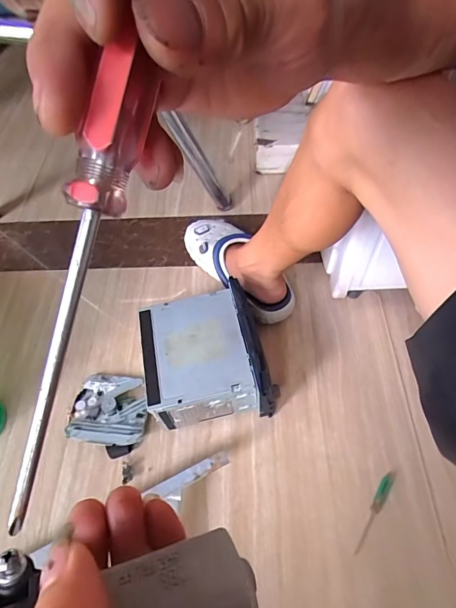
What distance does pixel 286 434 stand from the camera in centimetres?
63.7

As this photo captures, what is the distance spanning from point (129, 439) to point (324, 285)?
0.457 meters

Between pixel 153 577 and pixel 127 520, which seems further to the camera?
pixel 127 520

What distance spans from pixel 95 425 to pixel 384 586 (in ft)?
1.501

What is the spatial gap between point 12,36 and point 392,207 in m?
0.591

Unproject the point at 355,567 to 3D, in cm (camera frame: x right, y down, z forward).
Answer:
(16.9, 34.9, 53.5)

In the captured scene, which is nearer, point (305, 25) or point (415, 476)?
point (305, 25)

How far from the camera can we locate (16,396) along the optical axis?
69.2cm

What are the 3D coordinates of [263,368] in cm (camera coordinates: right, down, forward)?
(5.0, 9.1, 57.2)

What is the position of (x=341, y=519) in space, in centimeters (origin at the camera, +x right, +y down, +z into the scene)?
(16.0, 30.5, 56.9)

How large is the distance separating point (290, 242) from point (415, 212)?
0.194 metres

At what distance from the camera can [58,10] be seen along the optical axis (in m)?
0.115

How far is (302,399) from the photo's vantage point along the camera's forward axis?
667 millimetres

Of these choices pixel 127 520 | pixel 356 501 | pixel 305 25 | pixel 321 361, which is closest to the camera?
pixel 305 25

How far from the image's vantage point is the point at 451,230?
0.357m

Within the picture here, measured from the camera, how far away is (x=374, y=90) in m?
0.306

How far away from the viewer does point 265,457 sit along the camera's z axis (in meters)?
0.619

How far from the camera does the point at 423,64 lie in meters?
0.301

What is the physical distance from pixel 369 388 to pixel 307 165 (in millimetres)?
407

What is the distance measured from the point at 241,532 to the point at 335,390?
10.33 inches

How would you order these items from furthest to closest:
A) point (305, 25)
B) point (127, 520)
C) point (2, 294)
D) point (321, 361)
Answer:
point (2, 294) > point (321, 361) > point (127, 520) > point (305, 25)

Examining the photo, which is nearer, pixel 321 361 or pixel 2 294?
pixel 321 361

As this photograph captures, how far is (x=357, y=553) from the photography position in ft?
1.785
